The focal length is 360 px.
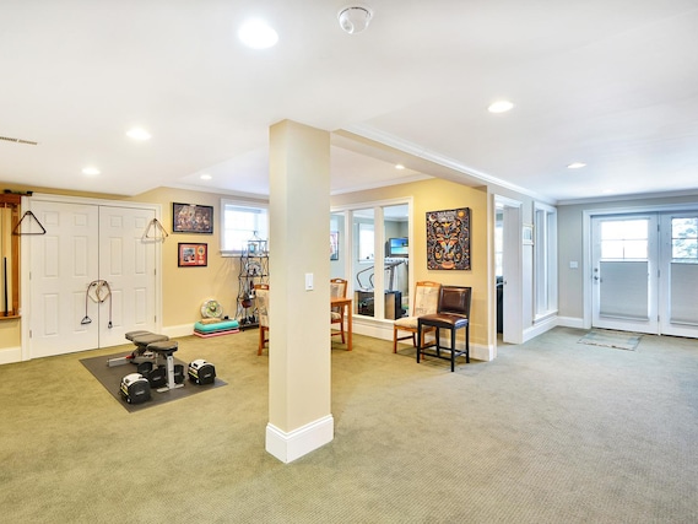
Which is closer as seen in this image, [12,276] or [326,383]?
[326,383]

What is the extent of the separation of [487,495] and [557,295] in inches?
237

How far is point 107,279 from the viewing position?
521 cm

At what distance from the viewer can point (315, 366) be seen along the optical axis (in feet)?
8.42

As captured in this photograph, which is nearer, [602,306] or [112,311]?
[112,311]

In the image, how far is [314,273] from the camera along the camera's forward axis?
99.9 inches

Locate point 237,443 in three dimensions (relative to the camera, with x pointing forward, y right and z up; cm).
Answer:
(259, -81, -131)

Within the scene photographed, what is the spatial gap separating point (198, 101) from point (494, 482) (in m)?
2.91

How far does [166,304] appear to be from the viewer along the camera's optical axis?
574cm

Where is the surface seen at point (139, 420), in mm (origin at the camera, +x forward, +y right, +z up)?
(2932, -1739, -1308)

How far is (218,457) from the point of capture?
7.92 ft

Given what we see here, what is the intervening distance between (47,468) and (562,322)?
7.69m

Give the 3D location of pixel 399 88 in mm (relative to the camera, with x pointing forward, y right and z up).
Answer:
(2010, 270, 947)

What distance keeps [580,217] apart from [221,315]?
6762mm

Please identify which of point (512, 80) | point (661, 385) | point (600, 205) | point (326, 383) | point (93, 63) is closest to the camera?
point (93, 63)

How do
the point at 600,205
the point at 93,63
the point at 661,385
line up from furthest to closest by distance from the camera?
the point at 600,205 → the point at 661,385 → the point at 93,63

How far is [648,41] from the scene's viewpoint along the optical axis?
1817mm

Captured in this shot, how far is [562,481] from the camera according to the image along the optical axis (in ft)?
7.39

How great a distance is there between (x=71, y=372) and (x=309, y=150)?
12.9 ft

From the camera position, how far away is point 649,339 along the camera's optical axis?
606cm

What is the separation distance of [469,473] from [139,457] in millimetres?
2169

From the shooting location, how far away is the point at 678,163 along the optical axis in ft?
13.9
